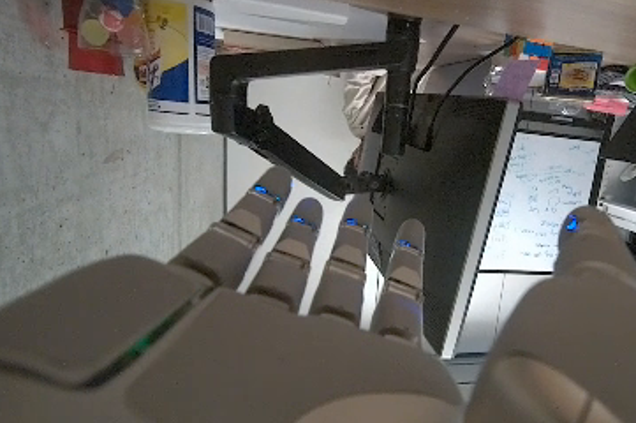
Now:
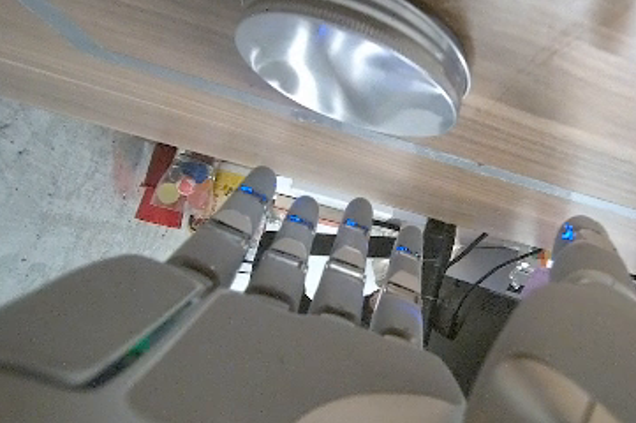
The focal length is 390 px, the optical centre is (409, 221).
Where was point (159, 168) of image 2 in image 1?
[74, 2]
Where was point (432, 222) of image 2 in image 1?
[393, 20]
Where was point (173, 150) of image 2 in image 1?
out of view
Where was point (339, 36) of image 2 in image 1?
out of view
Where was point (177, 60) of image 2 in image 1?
out of view
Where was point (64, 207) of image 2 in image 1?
out of view
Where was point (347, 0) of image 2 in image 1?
out of view
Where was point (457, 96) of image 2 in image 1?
out of view
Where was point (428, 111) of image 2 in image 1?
out of view
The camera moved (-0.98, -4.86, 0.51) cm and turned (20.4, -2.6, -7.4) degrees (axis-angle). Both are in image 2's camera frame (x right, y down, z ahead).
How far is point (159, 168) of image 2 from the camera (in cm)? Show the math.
Match in image 1: (74, 2)
Lens distortion: small, but non-square pixels can throw off triangulation
Depth: about 69.4 cm
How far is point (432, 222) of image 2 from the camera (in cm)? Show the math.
Match in image 1: (393, 20)
Lens distortion: small, but non-square pixels can throw off triangulation
Depth: about 56.0 cm
